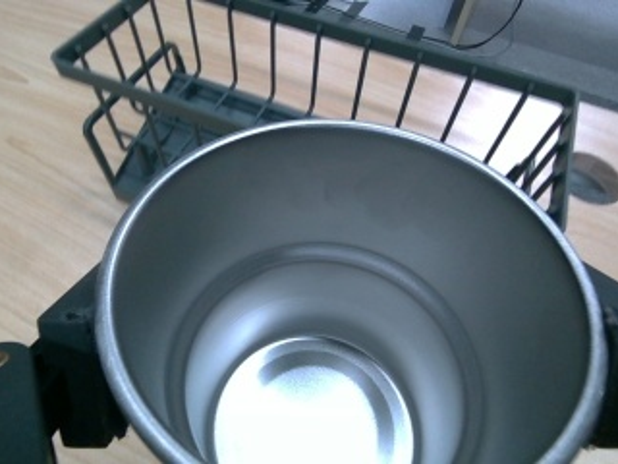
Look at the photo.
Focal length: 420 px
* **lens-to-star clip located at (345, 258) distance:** star clip not visible
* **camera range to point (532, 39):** 1493 millimetres
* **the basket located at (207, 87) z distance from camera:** 271 millimetres
